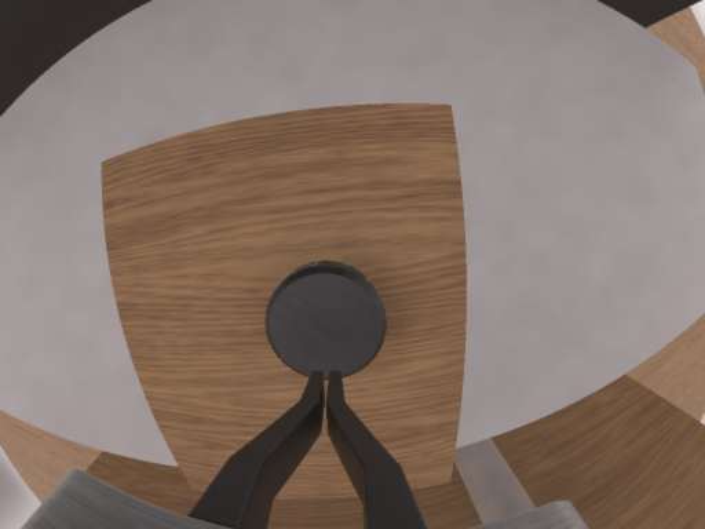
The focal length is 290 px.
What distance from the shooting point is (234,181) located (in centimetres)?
20.7

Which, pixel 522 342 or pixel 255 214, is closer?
pixel 255 214

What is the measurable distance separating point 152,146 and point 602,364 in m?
0.544

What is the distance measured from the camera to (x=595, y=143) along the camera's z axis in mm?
213

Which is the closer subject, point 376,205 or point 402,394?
point 376,205

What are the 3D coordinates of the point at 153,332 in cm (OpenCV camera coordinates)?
(-18.7, 6.4, 22.3)

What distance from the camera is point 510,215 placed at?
22.0 centimetres

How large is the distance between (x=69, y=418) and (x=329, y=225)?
1.577 feet

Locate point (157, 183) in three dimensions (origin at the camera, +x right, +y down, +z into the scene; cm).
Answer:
(-16.7, -6.9, 20.3)

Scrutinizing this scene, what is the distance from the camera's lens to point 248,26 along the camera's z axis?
0.185m

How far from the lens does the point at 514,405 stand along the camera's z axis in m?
0.251

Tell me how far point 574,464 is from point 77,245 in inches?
37.08

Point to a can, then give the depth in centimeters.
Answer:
[325, 320], 19.0 centimeters

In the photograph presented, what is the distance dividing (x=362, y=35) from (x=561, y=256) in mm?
270

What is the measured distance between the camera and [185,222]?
0.688 ft

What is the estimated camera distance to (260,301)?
222mm

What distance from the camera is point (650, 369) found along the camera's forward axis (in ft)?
3.354

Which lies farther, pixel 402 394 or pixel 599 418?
pixel 599 418
